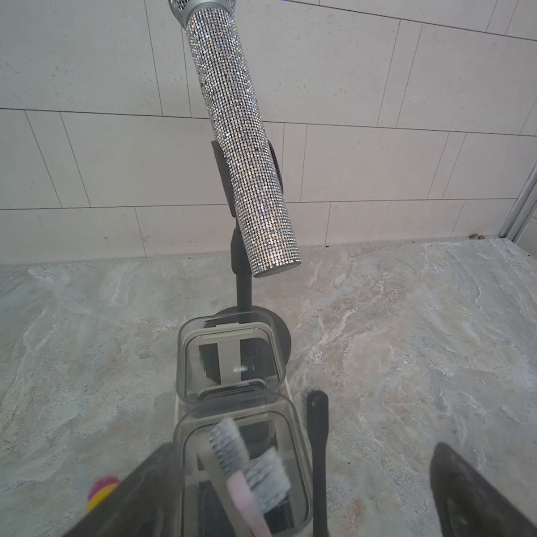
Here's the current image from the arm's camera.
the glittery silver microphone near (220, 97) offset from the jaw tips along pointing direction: 7.1 in
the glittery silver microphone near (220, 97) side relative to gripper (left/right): left
